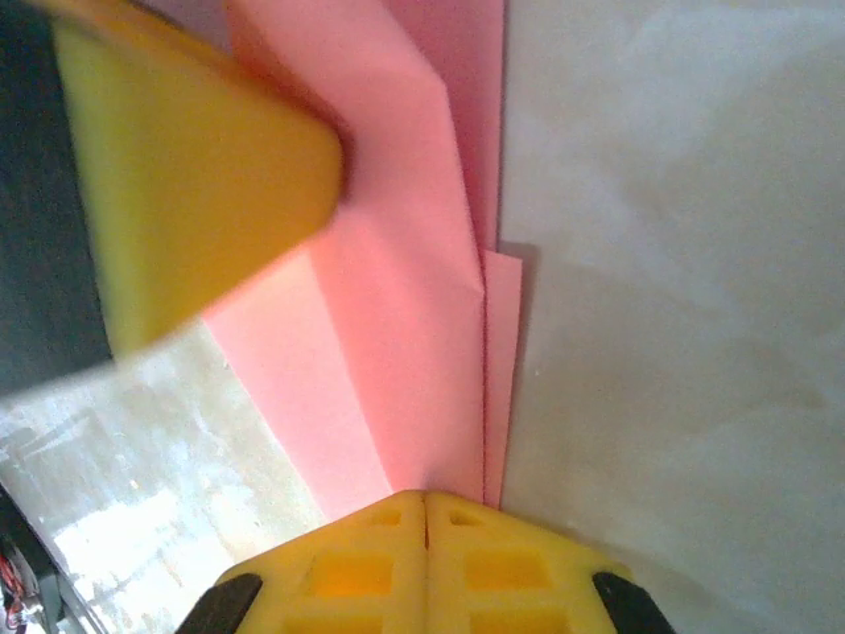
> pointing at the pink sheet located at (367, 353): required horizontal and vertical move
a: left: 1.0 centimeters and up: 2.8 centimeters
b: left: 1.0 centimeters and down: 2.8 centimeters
a
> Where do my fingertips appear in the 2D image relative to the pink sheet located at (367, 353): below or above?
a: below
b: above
a
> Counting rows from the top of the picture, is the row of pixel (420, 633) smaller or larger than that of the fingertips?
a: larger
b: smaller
a
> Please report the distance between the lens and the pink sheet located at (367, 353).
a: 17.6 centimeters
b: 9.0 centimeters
b
